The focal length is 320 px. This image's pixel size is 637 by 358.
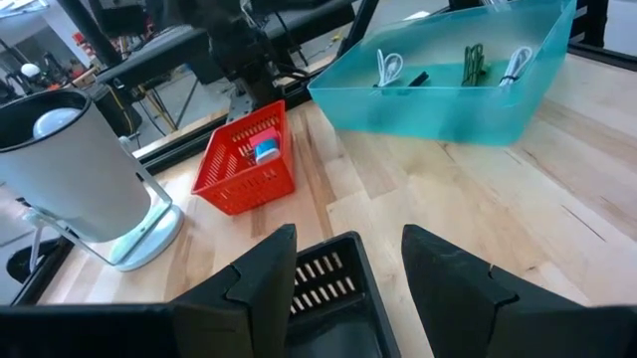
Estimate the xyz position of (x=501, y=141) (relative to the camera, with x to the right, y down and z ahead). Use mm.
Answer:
(164, -37, 293)

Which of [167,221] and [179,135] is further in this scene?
[179,135]

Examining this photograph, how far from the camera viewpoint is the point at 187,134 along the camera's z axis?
1.996ft

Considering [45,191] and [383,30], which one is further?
[383,30]

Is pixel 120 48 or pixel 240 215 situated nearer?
pixel 240 215

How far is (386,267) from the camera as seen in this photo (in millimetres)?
248

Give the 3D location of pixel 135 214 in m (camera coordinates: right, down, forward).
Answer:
(-0.220, 0.039, 0.381)

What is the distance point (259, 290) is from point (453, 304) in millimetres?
44

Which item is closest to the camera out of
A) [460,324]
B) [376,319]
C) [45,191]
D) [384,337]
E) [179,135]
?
[460,324]

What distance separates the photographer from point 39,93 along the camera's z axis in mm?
336

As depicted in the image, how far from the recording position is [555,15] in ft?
1.134

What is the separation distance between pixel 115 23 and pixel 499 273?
0.383 m

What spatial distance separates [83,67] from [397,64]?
15.778 feet

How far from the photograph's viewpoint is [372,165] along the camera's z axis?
35.0 centimetres

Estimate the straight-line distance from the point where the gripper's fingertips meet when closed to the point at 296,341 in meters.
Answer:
0.155

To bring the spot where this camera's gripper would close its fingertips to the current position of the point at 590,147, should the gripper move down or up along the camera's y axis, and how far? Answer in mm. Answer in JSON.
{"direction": "up", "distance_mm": 46}

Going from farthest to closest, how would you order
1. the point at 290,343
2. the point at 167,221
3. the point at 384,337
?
the point at 167,221 > the point at 290,343 > the point at 384,337

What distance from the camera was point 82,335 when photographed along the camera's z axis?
3.5 centimetres

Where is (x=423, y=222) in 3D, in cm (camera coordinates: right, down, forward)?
(8.4, 3.3, 26.6)

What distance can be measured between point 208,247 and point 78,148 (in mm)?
158

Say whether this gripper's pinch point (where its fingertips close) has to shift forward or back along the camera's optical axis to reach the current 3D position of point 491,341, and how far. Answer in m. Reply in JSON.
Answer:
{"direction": "back", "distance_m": 0.049}

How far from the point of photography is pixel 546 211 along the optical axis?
229mm

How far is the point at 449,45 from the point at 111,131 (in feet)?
1.451

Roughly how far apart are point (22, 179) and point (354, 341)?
12.76 inches

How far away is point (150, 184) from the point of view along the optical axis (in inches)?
16.39

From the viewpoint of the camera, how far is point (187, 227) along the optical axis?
1.326 feet

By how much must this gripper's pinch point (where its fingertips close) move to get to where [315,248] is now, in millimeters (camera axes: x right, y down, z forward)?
(-14, 26, 108)
